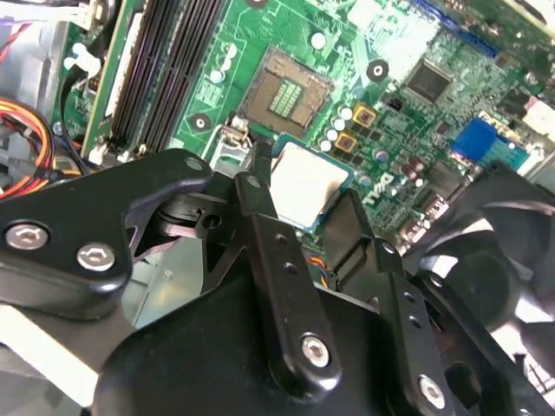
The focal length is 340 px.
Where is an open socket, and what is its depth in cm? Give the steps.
Location: (286, 94)
Edge pixels: (255, 79), (316, 113)
Apparent span = sqrt((316 - 255)**2 + (113 - 79)**2) = 70 px
Physical span ~ 4.0 cm
Depth = focal length * physical span / apparent span = 340 * 4.0 / 70 = 19.4 cm
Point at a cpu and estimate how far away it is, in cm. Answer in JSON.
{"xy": [303, 184], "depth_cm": 14.8}
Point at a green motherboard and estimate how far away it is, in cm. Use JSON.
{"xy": [408, 130], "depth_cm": 20.9}
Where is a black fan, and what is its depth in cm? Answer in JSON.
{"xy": [499, 261], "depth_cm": 13.9}
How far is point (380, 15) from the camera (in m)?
0.18
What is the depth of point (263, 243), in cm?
8.3
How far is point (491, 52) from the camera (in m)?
0.18
